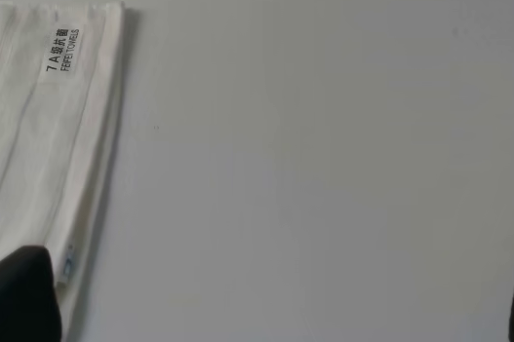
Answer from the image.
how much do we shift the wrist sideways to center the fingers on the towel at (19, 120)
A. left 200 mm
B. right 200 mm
A. left 200 mm

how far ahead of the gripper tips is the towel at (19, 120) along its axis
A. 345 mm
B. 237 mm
A. 345 mm

